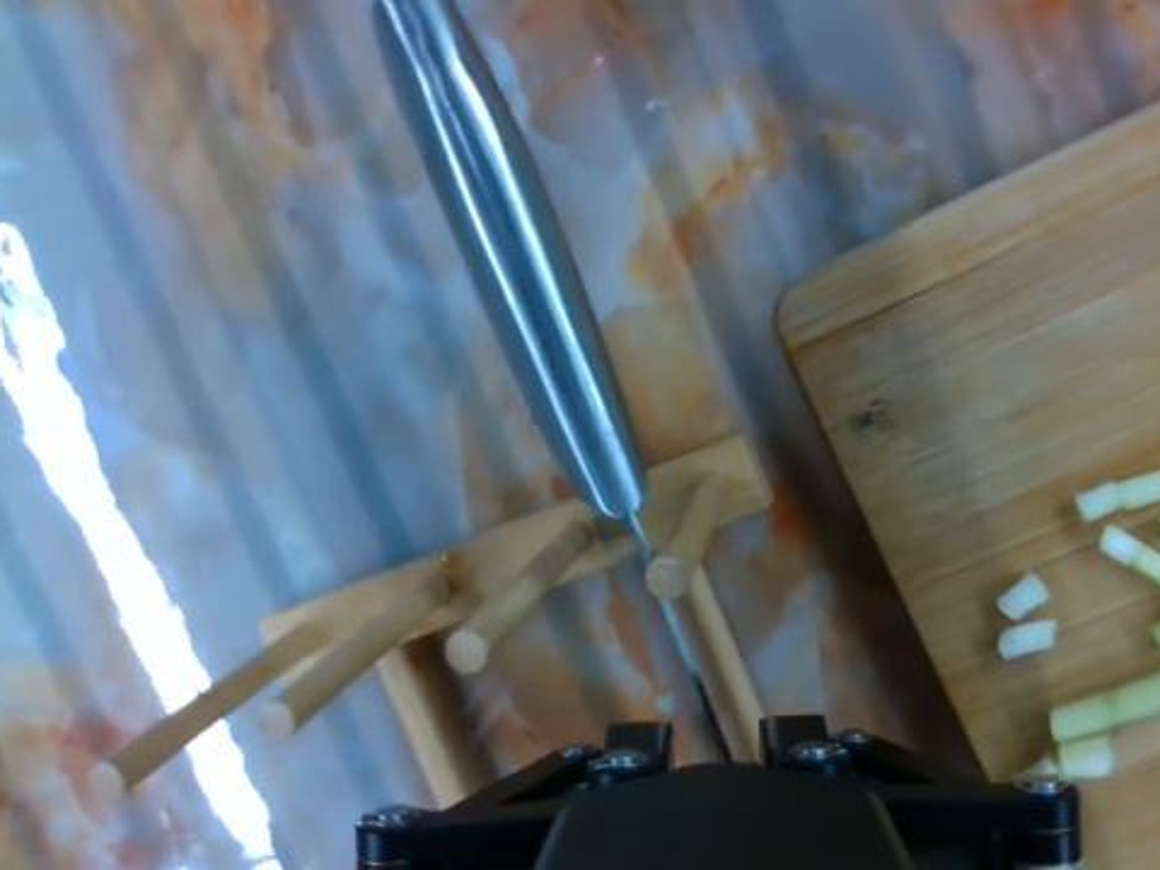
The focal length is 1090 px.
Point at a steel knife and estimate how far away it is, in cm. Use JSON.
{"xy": [515, 267], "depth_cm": 22.4}
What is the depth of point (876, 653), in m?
0.323
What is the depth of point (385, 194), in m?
0.321
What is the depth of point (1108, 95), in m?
0.295
